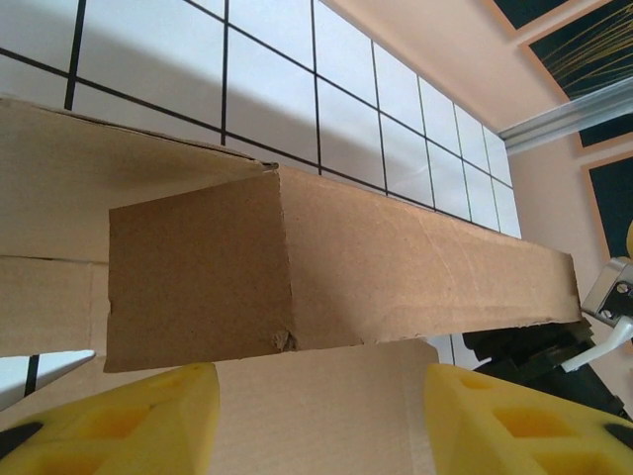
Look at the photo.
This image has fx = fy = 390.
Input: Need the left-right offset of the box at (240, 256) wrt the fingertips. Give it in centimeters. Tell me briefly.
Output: About 2.0cm to the left, I think.
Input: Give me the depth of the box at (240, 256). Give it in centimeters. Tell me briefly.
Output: Close to 9.9cm.
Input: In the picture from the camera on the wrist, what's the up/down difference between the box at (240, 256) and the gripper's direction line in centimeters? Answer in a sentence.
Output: It's 2.5cm up.
